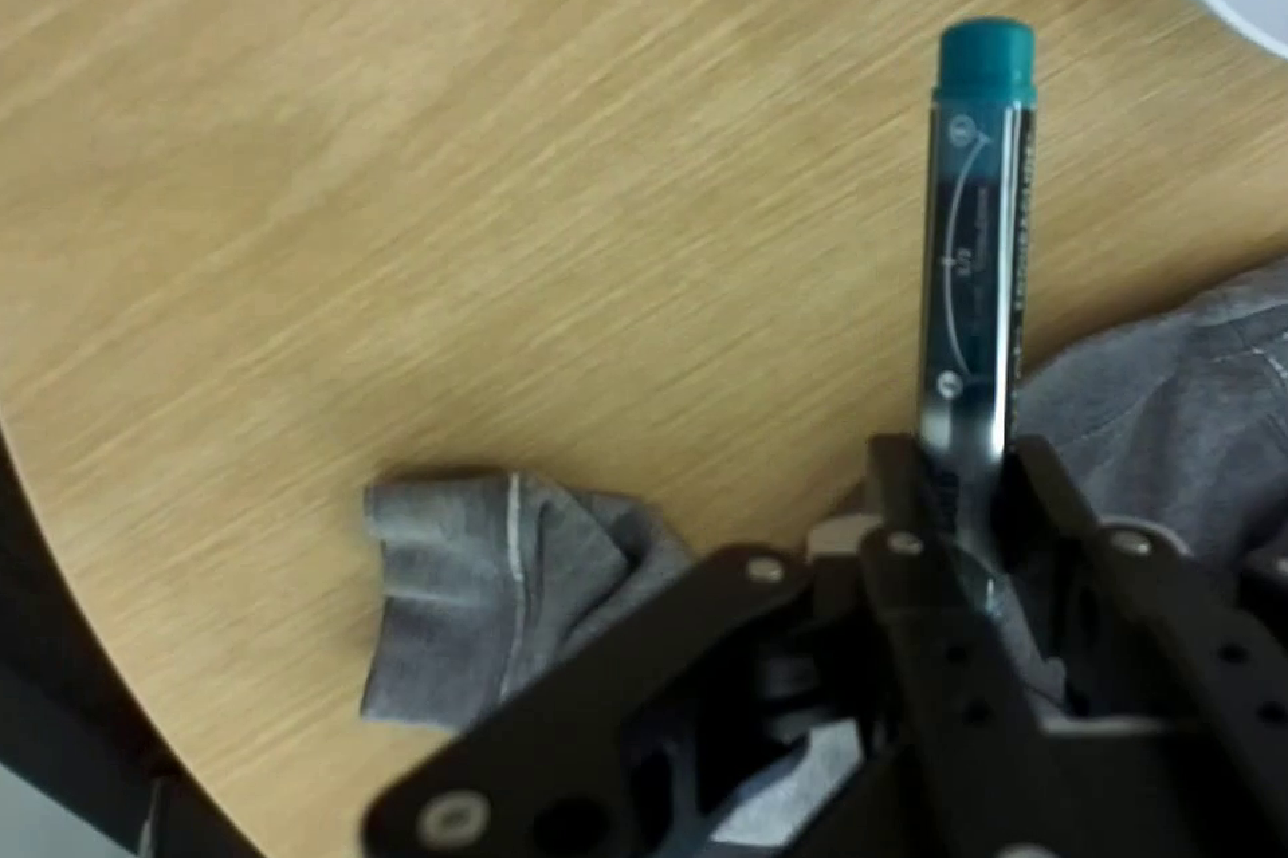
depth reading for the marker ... 15 cm.
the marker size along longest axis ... 8 cm.
